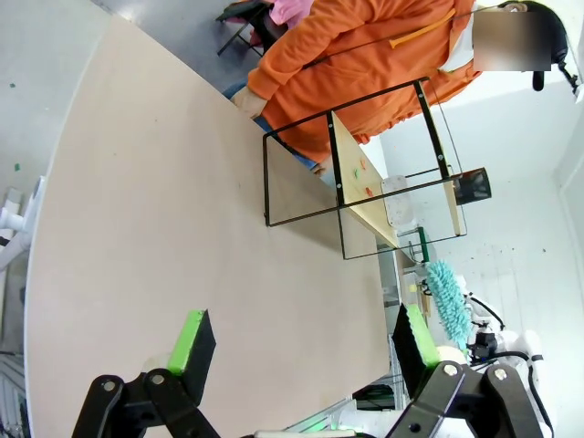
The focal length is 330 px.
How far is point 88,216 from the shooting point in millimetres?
298

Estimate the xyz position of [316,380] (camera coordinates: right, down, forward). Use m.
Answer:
(0.038, 0.308, 0.647)

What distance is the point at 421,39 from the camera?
1.927ft

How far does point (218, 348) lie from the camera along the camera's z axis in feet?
1.41

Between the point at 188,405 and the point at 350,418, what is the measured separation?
111.5 centimetres

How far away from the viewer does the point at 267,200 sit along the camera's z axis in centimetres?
63.9

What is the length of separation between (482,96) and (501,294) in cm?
204.5

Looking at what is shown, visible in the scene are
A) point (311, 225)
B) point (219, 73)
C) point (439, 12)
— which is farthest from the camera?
point (219, 73)

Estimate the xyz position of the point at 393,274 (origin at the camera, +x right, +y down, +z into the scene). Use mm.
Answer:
(718, 297, 2393)

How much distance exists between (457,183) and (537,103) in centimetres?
250.9

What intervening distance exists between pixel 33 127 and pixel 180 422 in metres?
1.31

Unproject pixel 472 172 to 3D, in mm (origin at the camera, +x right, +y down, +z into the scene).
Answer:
(407, -145, 689)

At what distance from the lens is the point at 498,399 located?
0.248ft

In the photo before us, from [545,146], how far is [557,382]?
245.0cm

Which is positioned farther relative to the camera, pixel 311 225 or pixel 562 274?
pixel 562 274

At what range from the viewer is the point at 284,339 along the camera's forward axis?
1.901 feet

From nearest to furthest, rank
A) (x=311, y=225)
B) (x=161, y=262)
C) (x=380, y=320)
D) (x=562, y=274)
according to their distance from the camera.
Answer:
(x=161, y=262) → (x=311, y=225) → (x=380, y=320) → (x=562, y=274)

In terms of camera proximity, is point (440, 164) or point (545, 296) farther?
point (545, 296)

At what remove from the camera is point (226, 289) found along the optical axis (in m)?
0.47

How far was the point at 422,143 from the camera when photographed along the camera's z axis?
9.256 feet

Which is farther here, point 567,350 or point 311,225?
point 567,350

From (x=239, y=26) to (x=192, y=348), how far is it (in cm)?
311.3

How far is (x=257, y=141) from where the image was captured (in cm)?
65.6
